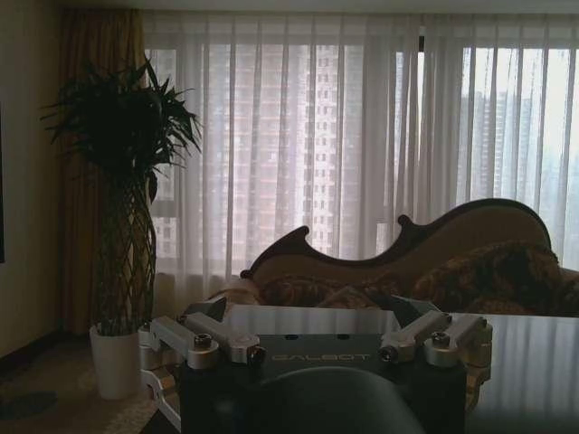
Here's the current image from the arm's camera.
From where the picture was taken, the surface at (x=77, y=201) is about 2.38 m away.
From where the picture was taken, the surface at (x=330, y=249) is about 2.53 m away.
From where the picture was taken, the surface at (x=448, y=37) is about 2.46 m away.
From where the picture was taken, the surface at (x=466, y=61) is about 2.47 m away.
